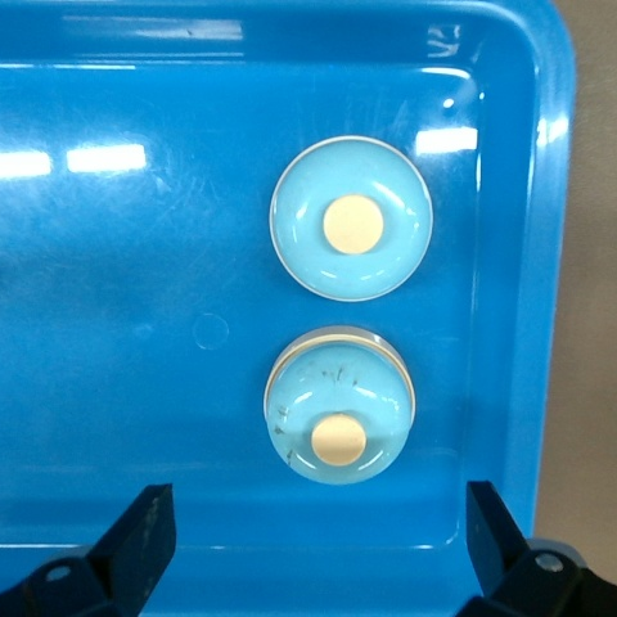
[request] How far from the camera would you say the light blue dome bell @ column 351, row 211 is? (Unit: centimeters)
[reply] 16.3 centimeters
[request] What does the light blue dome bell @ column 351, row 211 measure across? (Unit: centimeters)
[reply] 5.9 centimeters
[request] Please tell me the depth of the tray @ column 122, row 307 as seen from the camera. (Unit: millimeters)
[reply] 213 millimeters
